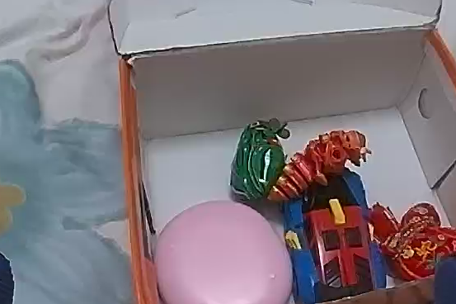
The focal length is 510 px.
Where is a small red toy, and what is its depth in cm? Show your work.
Location: (307, 168)
Edges: (270, 189), (364, 136)
Apparent size = √((364 − 270)² + (189 − 136)²) = 108 px
True size ≈ 7.0 cm
Distance = focal length × true size / apparent size = 510 × 7.0 / 108 = 33.1 cm
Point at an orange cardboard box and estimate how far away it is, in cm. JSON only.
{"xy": [326, 45], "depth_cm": 33.8}
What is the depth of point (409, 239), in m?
0.30
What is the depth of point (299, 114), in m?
0.39
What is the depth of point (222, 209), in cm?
31.9
